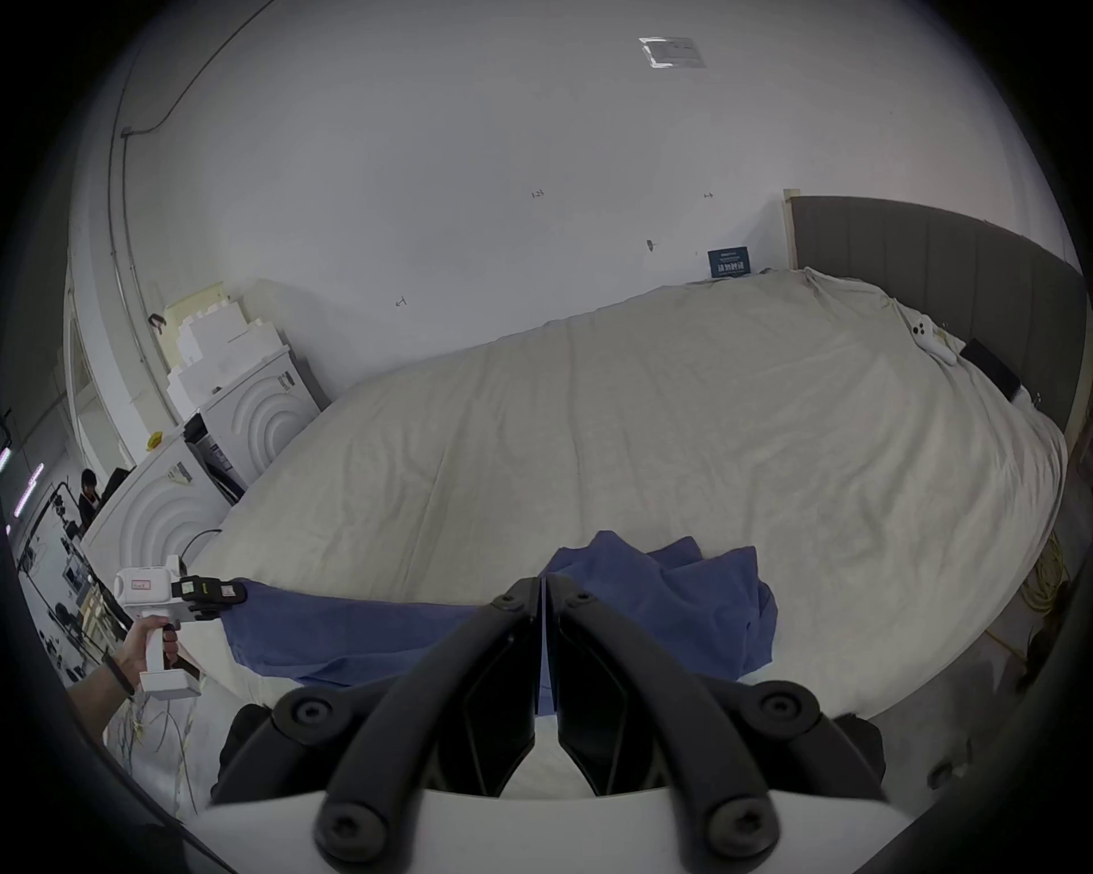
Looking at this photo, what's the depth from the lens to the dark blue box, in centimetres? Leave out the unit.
100.6
